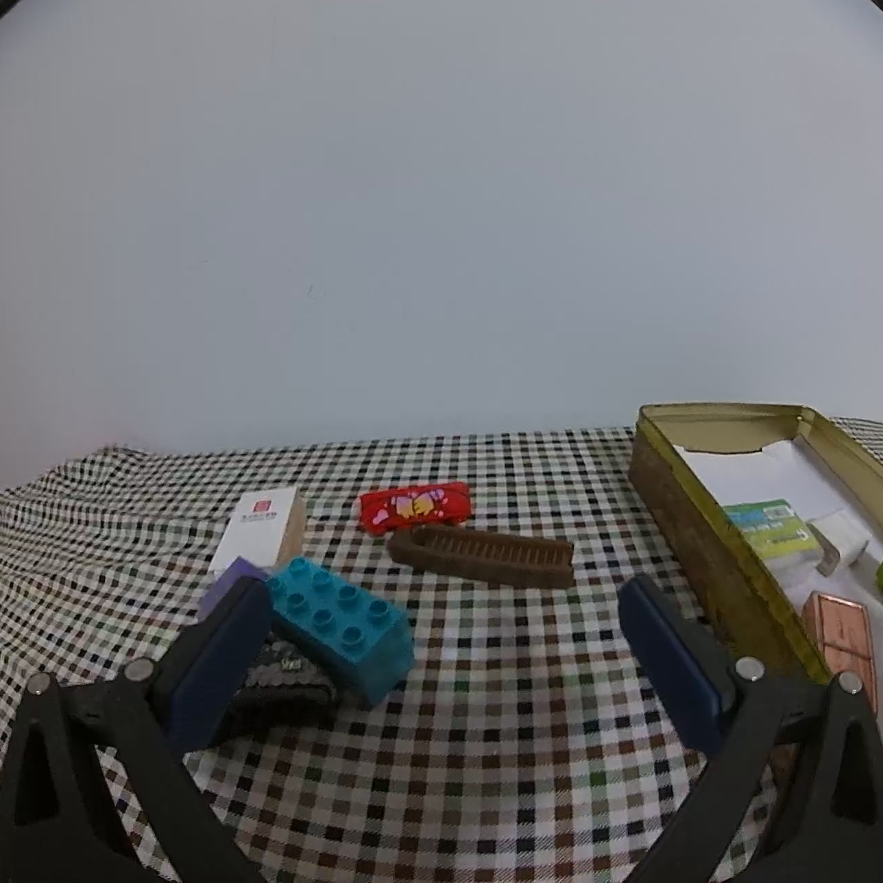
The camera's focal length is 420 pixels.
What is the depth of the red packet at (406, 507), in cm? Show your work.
Physical span ~ 6.3 cm
Edges: (360, 515), (470, 498)
Span in the image = sqrt((470 - 360)**2 + (515 - 498)**2) = 111 px
Depth = focal length * physical span / span in the image = 420 * 6.3 / 111 = 23.8 cm
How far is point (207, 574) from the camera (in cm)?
22.2
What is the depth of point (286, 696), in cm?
13.3
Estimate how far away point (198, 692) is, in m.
0.06
